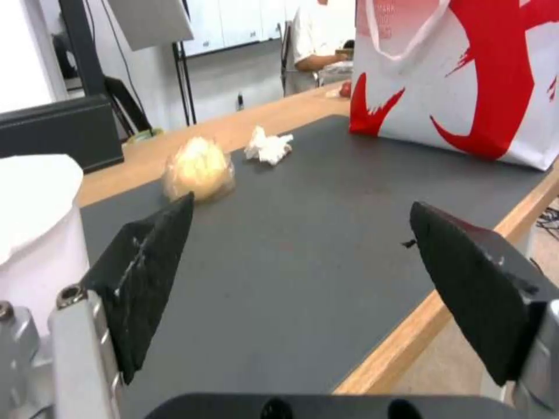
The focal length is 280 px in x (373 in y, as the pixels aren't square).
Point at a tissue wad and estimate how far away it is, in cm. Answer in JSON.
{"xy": [268, 146], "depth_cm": 43.9}
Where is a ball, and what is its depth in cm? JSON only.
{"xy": [198, 169], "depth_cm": 35.0}
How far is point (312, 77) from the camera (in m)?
2.252
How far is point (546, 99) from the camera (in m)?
0.310
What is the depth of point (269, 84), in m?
3.416
